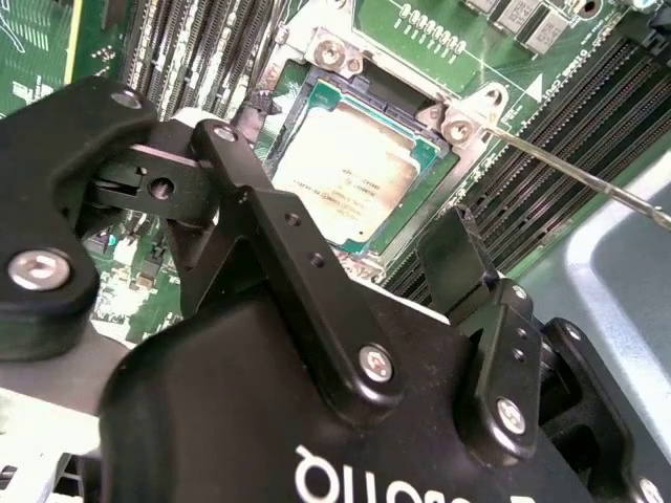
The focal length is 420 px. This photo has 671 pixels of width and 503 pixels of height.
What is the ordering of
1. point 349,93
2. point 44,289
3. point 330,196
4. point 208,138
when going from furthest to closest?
1. point 330,196
2. point 349,93
3. point 208,138
4. point 44,289

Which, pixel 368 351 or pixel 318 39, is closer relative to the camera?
pixel 368 351

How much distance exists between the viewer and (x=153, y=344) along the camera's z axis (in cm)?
6.2

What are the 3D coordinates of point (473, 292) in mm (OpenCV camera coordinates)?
(41, 13, 121)

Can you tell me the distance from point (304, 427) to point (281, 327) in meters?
0.018

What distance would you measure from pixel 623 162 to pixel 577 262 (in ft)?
0.128

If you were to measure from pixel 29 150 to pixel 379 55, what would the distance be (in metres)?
0.089

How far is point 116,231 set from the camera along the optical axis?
0.153 metres

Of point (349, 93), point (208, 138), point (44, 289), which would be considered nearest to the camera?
point (44, 289)

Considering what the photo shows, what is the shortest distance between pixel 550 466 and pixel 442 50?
4.27 inches

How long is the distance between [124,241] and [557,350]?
5.78 inches

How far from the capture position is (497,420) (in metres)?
0.071

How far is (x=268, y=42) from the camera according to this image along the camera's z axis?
0.120m

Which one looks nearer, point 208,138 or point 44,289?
point 44,289

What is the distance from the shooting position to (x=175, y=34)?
0.388ft

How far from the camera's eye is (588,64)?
4.78 inches

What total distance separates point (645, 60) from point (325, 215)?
106mm

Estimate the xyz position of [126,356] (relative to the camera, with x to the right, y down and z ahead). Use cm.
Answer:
(-3.2, 1.6, 6.3)

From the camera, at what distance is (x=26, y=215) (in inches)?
2.42

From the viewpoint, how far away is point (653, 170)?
142mm

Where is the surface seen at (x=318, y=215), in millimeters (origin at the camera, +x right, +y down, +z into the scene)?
(-5, -12, 151)

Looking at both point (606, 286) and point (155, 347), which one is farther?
point (606, 286)

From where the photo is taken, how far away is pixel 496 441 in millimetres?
69
